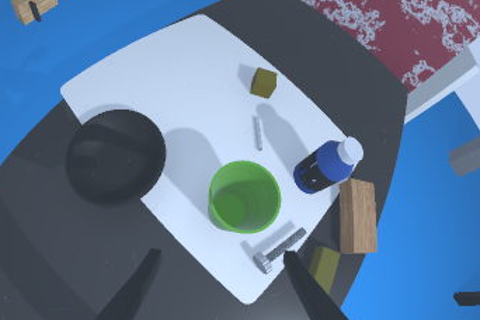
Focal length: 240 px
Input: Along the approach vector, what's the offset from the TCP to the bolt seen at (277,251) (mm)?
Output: For the fingertips to be even with the bolt seen at (277,251), the arm must advance 114 mm.
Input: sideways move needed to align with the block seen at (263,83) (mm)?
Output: Centering the tool tip on the block seen at (263,83) calls for a sideways translation of 61 mm to the right.
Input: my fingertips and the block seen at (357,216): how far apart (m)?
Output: The Euclidean distance from the gripper fingertips to the block seen at (357,216) is 0.245 m.
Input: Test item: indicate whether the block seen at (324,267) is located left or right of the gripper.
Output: The lateral correction needed for the block seen at (324,267) is to the right.
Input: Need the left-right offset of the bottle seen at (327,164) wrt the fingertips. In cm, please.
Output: The lateral shift required before the jaws line up with the bottle seen at (327,164) is 12.3 cm to the right.
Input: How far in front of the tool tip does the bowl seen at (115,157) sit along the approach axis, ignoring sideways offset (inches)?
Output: Moving straight along its axis, the tool tip reaches the level of the bowl seen at (115,157) after 5.9 in.
